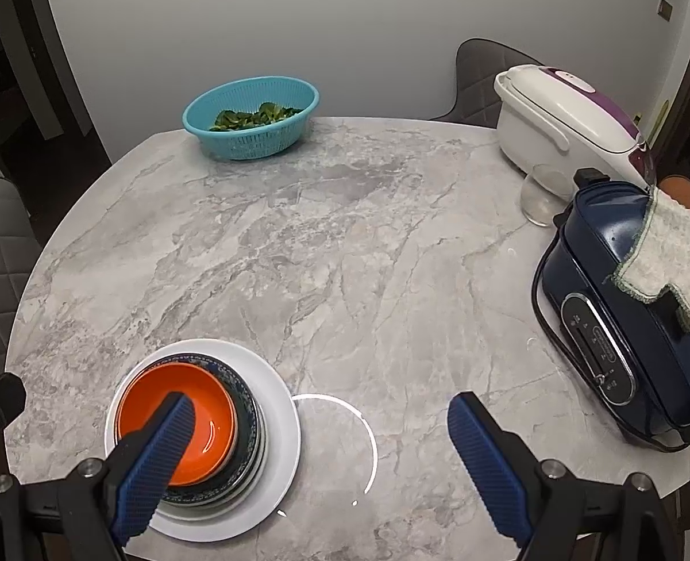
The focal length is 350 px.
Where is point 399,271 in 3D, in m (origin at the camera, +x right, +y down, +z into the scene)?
(0.073, -0.013, 0.465)

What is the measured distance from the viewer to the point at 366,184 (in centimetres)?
56.9

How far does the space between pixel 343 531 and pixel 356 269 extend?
317 mm

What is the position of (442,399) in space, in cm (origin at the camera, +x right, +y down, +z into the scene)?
(11.0, 13.0, 36.3)

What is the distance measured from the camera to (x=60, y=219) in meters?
1.571

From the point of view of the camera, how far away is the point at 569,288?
38.1cm

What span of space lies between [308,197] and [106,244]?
0.348 metres

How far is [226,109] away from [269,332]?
52.7 cm

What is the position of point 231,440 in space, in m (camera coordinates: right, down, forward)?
(-0.091, 0.130, 0.253)

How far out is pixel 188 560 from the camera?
9.60 inches

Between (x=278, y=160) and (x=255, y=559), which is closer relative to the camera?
(x=255, y=559)

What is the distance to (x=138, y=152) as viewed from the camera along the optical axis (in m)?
0.646

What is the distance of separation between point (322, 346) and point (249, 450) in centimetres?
15.8

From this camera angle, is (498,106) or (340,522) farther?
(498,106)

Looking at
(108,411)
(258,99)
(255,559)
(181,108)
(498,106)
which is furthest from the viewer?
(181,108)

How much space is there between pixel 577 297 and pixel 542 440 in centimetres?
17.4

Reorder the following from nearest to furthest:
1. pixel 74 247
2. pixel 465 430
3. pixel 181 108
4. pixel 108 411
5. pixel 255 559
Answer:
1. pixel 465 430
2. pixel 255 559
3. pixel 108 411
4. pixel 74 247
5. pixel 181 108

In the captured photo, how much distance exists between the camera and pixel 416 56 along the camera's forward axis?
37.77 inches

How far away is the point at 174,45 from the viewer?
83.1 cm

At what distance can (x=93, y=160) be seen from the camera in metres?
1.918

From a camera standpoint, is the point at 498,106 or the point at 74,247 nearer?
the point at 74,247

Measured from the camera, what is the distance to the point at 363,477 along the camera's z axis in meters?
0.313

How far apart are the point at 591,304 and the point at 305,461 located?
0.369m
